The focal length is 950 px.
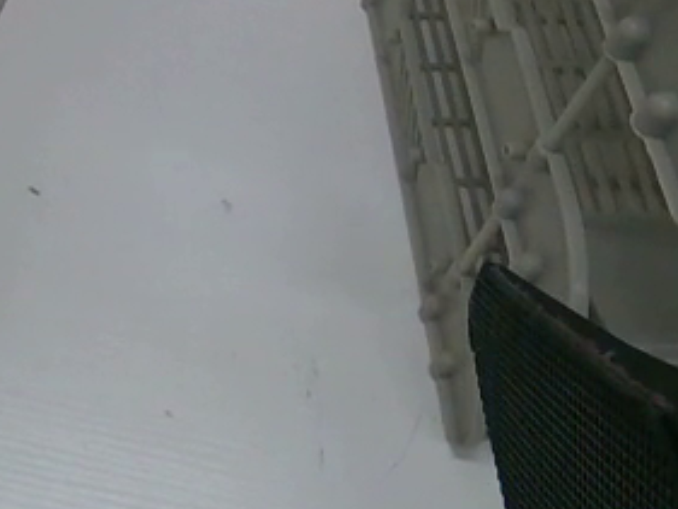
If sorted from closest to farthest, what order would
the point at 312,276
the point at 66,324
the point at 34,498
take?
the point at 34,498 < the point at 66,324 < the point at 312,276

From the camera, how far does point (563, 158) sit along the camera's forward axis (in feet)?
1.153

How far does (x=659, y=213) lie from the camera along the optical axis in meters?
0.397

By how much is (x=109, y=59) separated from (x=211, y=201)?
10.9 centimetres

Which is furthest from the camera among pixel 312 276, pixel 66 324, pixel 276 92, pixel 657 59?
pixel 276 92

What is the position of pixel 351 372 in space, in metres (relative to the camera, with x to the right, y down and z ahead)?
(0.005, 0.056, 0.468)

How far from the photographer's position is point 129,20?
0.542 metres

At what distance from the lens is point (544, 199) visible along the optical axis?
360 millimetres

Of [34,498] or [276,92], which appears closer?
[34,498]

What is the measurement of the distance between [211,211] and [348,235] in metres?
0.073

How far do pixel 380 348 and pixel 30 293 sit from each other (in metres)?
0.173

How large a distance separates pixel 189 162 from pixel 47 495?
0.614ft

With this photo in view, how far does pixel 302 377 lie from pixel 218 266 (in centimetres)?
7.0

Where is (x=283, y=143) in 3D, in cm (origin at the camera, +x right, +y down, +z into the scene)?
(-3.1, -6.2, 52.3)

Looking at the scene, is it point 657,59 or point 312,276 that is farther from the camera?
point 312,276

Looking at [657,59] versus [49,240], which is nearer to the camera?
[657,59]

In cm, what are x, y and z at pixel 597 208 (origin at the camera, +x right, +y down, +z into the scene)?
(10.0, -1.9, 38.6)

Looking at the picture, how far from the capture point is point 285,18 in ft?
1.864

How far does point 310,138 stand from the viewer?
529 millimetres

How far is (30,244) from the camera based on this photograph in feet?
1.512

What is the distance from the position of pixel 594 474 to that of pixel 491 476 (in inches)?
14.48

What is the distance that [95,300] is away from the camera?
0.455 metres

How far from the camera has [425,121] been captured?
495 millimetres
